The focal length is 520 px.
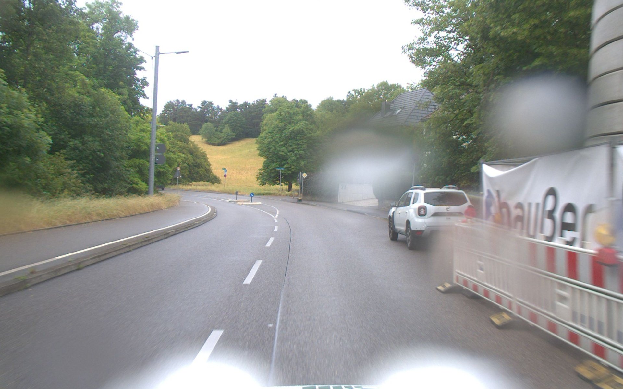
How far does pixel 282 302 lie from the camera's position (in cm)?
724

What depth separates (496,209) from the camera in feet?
24.1

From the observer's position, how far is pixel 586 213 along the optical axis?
4926 millimetres

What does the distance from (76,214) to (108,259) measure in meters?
7.44

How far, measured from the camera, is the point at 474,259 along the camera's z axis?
7.69 m

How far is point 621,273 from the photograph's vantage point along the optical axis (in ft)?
14.2

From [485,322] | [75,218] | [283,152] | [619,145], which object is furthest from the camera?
[283,152]

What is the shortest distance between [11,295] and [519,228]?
22.8 ft

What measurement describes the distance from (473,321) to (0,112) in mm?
18297

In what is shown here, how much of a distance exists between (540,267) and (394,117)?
169ft

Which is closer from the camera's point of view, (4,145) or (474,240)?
(474,240)

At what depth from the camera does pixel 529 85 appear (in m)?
12.3

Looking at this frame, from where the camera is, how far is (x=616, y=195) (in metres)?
4.51

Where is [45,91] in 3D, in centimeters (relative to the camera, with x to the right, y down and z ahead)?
(-1352, -476, 2616)

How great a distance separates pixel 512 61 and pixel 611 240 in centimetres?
1025

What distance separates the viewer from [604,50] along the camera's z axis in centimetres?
518

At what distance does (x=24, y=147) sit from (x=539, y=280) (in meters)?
19.2

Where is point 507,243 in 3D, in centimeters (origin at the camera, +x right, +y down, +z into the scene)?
(237, 62, 652)

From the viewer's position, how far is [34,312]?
6.49m

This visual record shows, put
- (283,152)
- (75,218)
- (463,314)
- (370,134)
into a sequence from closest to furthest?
(463,314) → (75,218) → (370,134) → (283,152)

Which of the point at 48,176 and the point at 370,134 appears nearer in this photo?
the point at 48,176

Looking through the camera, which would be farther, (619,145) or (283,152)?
(283,152)

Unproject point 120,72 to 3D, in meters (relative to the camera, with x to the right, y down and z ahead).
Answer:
(-17.62, -10.20, 47.03)
